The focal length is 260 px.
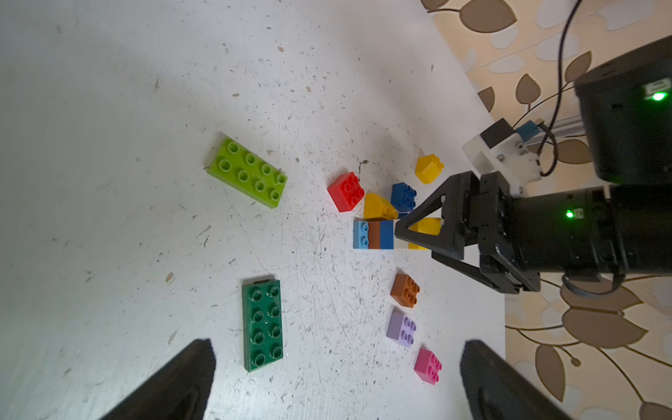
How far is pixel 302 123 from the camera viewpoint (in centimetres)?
27.9

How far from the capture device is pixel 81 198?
0.518ft

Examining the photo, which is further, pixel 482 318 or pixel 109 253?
pixel 482 318

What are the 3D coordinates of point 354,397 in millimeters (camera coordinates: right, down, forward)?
(21, 198, 291)

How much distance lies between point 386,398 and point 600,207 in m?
0.297

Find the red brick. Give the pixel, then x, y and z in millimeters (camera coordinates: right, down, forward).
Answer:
[346,191], at (11, -19, 283)

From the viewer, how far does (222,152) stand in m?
0.208

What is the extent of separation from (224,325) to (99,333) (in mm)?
75

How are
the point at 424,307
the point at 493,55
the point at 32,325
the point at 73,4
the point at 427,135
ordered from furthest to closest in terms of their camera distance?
the point at 493,55 → the point at 427,135 → the point at 424,307 → the point at 73,4 → the point at 32,325

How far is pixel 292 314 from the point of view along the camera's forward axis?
0.814 ft

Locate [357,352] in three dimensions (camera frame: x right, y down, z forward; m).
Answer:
(0.025, 0.155, 0.300)

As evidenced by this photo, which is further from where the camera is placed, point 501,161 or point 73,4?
point 501,161

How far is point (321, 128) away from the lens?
0.295m

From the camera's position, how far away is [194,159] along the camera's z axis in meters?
0.203

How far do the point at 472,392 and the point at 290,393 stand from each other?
20.3 cm

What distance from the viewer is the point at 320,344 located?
26.7cm

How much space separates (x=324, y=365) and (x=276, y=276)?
0.351ft

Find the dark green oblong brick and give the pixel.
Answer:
(263, 324)

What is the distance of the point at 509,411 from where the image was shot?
0.069m
